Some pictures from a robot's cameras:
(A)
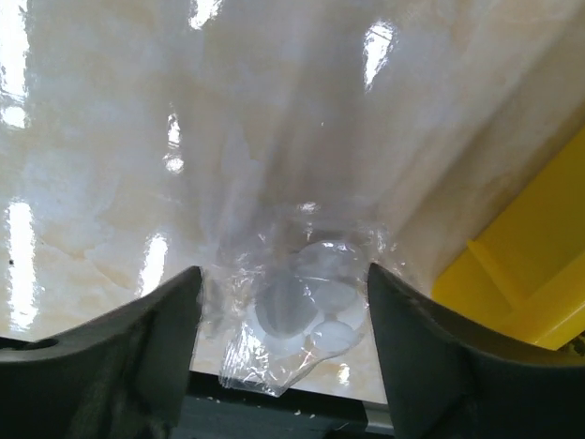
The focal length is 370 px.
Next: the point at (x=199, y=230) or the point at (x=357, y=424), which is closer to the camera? Between the point at (x=199, y=230) and the point at (x=357, y=424), the lens is nearest to the point at (x=199, y=230).
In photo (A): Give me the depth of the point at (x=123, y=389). The point at (x=123, y=389) has a depth from the camera of 7.4 centimetres.
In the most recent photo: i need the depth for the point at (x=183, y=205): The distance from the camera to the point at (x=183, y=205) is 14.6 centimetres.
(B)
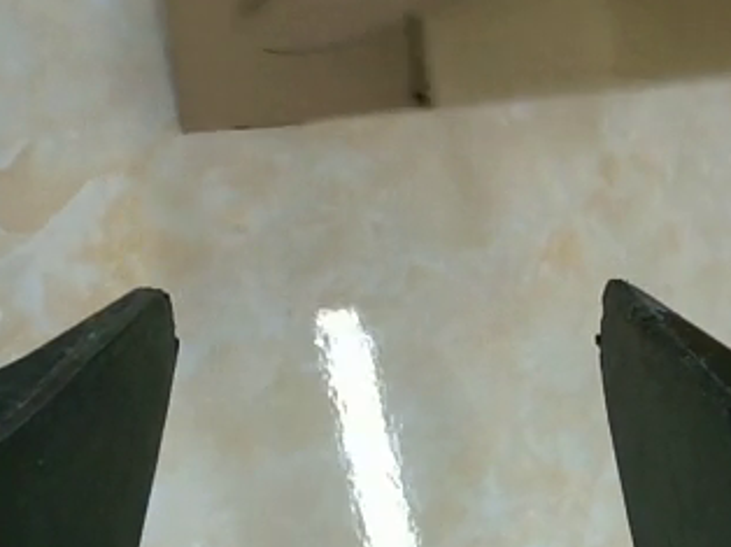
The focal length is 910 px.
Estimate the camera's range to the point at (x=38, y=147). The camera sees the point at (x=38, y=147) at a depth of 32.3 centimetres.
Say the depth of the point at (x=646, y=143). The camera sees the point at (x=646, y=143) at a depth of 44.1 centimetres.
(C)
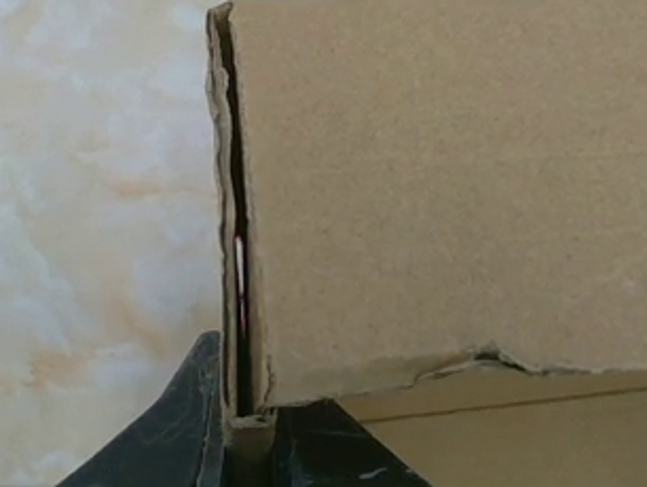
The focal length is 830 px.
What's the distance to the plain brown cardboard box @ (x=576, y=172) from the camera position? Measured from the camera, the plain brown cardboard box @ (x=576, y=172) is 9.8 centimetres away.
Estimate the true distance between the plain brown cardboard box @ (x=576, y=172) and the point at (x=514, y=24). Between the plain brown cardboard box @ (x=576, y=172) and the point at (x=514, y=24), the distance is 2.3 centimetres.
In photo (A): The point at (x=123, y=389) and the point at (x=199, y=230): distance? The vector from the point at (x=123, y=389) to the point at (x=199, y=230) has a length of 8.4 centimetres.
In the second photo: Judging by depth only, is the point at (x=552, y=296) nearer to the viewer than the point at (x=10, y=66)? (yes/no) No.
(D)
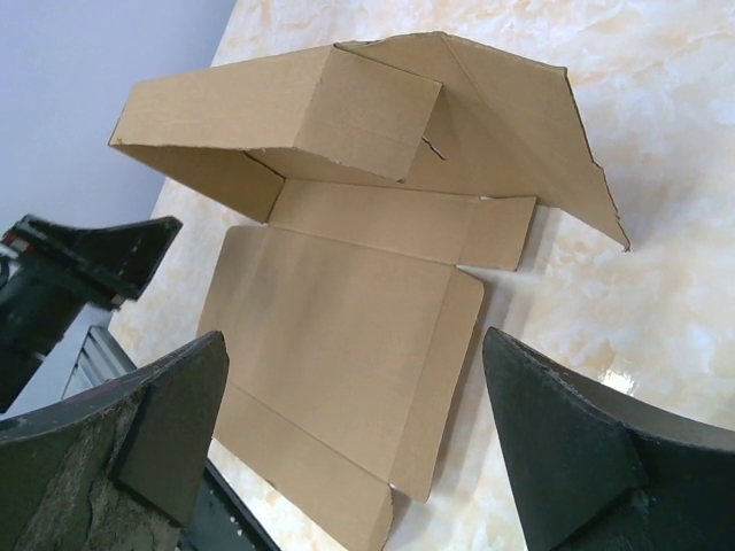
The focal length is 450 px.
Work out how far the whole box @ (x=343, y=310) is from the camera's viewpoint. The camera is separated from the whole box @ (x=343, y=310) by 42.2 centimetres.
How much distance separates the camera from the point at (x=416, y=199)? From the viewpoint of this photo, the point at (x=416, y=199) is 39.9 centimetres away.
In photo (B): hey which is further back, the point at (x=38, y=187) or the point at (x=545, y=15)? Ranking the point at (x=38, y=187) and the point at (x=545, y=15) by depth, the farther comes out as the point at (x=38, y=187).
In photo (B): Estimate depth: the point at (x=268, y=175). The picture puts the point at (x=268, y=175) at a depth of 35.9 centimetres.
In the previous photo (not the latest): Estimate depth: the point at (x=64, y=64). The z-distance from the camera to the point at (x=64, y=64) is 32.5 centimetres.
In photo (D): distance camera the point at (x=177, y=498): The depth of the point at (x=177, y=498) is 10.7 centimetres.
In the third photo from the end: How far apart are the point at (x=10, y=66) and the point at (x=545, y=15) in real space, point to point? The point at (x=545, y=15) lies at a distance from the point at (x=10, y=66) of about 20.8 centimetres.
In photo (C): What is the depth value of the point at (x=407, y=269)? The point at (x=407, y=269) has a depth from the camera of 9.1 centimetres.
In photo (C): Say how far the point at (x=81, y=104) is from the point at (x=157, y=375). A string stretched from the point at (x=81, y=104) to the point at (x=157, y=375) would measure 11.5 centimetres.
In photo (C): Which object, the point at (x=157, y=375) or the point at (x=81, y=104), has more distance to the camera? Out of the point at (x=157, y=375) and the point at (x=81, y=104), the one further from the camera is the point at (x=81, y=104).
